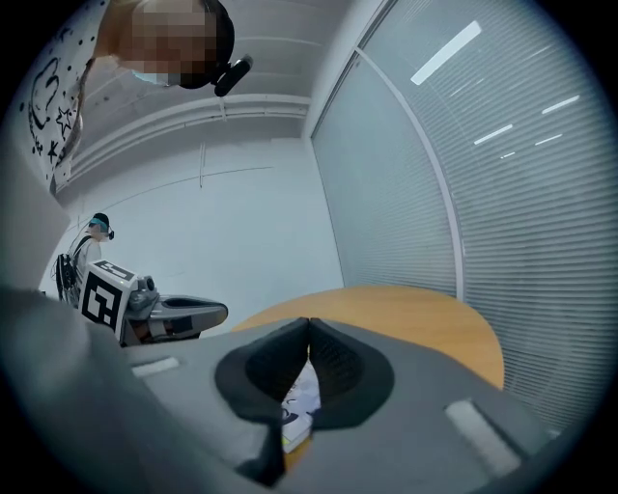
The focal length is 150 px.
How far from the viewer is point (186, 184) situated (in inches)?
54.86

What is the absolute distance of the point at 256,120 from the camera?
69.24 inches

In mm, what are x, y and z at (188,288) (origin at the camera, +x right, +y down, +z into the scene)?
(-1338, 476, 1289)

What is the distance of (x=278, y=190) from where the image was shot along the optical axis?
1689 mm

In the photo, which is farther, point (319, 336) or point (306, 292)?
point (306, 292)

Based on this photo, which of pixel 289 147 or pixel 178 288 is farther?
pixel 289 147

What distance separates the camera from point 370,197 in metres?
0.962

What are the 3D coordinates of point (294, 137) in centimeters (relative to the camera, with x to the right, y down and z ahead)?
(-24.6, -162.4, 187.3)

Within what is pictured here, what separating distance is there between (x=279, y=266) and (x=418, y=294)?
1.310 meters

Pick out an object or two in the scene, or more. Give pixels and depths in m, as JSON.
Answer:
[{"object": "plain white wall", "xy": [242, 223], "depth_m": 1.531}]

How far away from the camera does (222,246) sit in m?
1.446

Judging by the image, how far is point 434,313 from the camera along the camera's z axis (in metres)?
0.400

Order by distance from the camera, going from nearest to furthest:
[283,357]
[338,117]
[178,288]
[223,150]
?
[283,357] < [338,117] < [178,288] < [223,150]

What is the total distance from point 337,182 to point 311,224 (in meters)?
0.593

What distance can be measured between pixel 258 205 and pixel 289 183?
0.483m

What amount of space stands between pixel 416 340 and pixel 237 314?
5.313ft

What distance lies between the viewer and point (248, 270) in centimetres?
148.6

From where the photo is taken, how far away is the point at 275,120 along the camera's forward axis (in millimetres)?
1849
